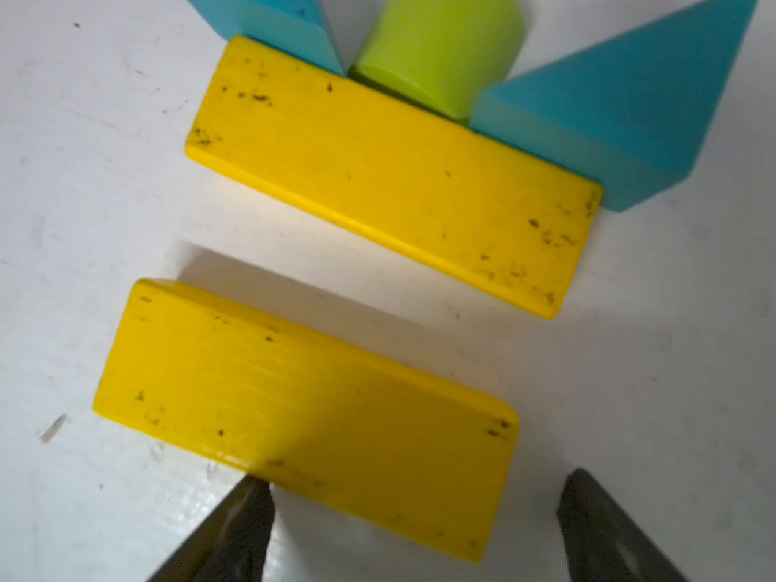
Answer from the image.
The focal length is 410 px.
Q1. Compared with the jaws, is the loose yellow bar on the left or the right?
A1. left

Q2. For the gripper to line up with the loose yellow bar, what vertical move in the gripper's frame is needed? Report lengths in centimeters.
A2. 2.2 cm up

